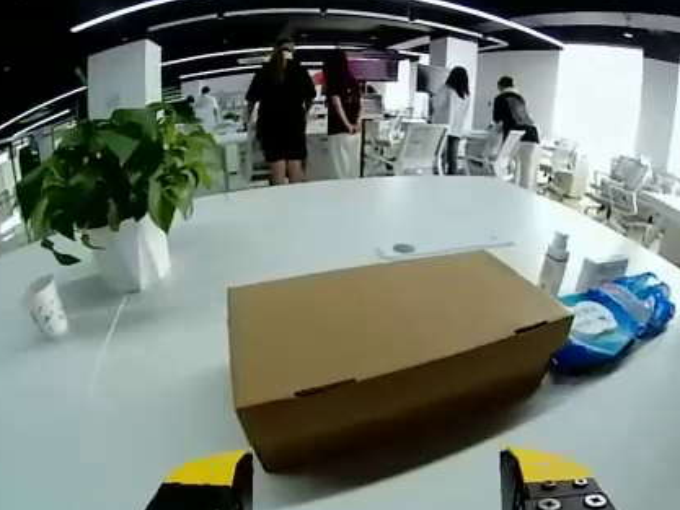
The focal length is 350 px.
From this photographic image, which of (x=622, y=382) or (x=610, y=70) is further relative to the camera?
(x=610, y=70)

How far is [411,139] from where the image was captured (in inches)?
102.82

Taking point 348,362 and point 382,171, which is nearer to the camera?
point 348,362

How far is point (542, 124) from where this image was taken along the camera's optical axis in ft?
16.466

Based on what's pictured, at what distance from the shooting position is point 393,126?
14.863 feet

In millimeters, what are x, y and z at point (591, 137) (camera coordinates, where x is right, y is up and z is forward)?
(3761, 1998, 4078)

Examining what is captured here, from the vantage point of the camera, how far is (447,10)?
14.752ft

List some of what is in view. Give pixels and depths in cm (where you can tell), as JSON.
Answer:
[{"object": "brown cardboard shoe box", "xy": [384, 344], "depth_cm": 24.4}, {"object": "blue wipes pack", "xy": [613, 321], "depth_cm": 33.0}, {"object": "potted plant", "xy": [114, 184], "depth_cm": 40.8}, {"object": "paper cup", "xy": [48, 307]}, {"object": "white round table", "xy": [10, 437]}]

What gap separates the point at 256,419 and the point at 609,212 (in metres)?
4.159

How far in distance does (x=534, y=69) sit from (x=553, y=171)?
2517 mm

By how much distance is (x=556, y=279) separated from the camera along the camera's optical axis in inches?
15.94

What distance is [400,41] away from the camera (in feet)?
20.507

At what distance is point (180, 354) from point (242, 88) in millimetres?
6916

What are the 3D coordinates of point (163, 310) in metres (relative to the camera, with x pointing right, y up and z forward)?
(-0.263, -0.073, 0.460)

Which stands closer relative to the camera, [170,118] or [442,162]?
[170,118]

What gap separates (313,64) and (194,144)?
21.366ft

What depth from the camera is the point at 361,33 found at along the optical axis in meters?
6.007

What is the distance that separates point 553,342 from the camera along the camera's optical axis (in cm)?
26.6
